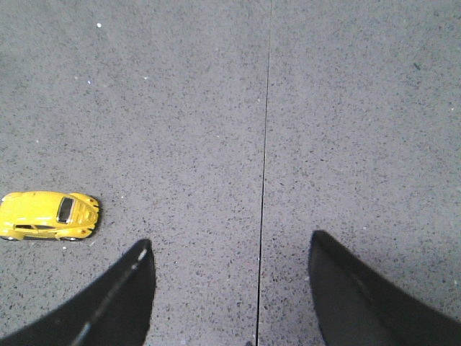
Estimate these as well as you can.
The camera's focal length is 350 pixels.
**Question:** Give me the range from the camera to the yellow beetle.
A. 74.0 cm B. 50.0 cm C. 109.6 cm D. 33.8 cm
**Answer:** D. 33.8 cm

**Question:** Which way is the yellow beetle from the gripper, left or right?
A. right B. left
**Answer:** B. left

